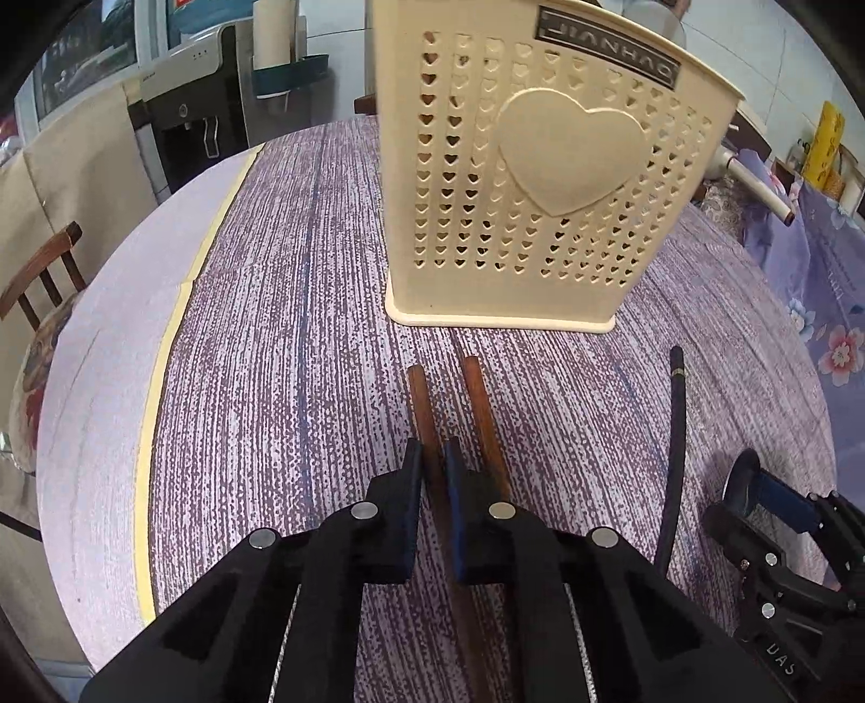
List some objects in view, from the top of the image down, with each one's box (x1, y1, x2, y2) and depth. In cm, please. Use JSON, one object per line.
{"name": "cream plastic basket", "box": [374, 0, 742, 332], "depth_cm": 9.4}
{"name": "black stick", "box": [654, 346, 687, 575], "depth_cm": 10.2}
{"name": "brown wooden chopstick", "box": [461, 356, 512, 501], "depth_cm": 13.1}
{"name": "brown wooden chopstick", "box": [408, 364, 493, 703], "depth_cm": 8.9}

